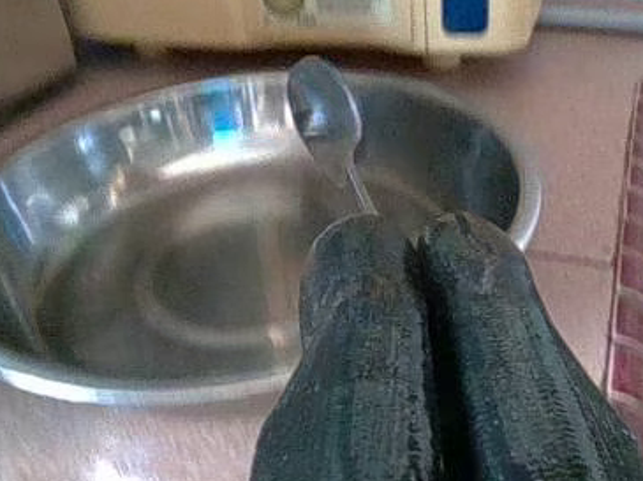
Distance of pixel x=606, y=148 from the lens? about 26.4 cm
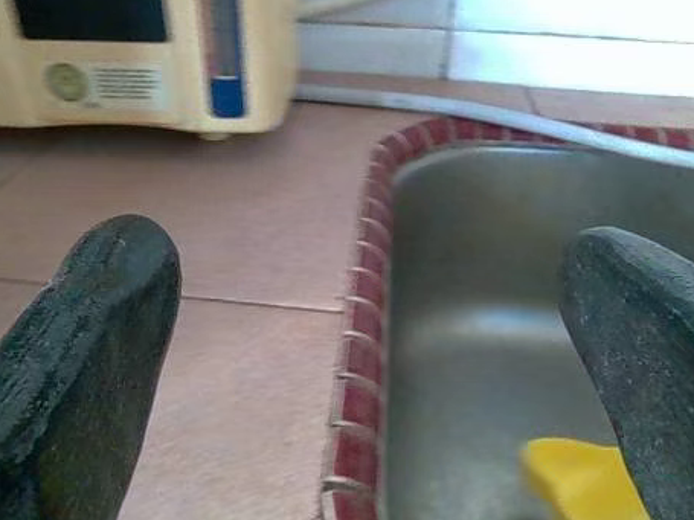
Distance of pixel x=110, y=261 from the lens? about 8.2 cm
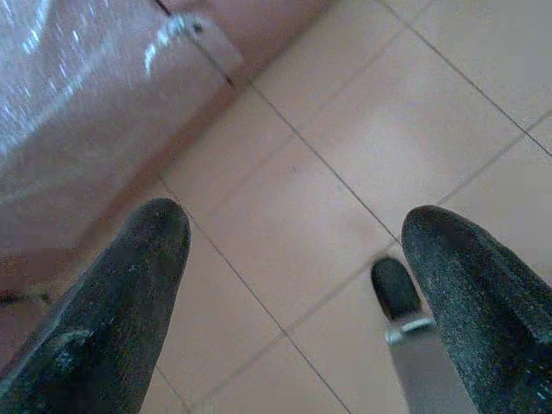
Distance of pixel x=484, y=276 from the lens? about 6.8 cm
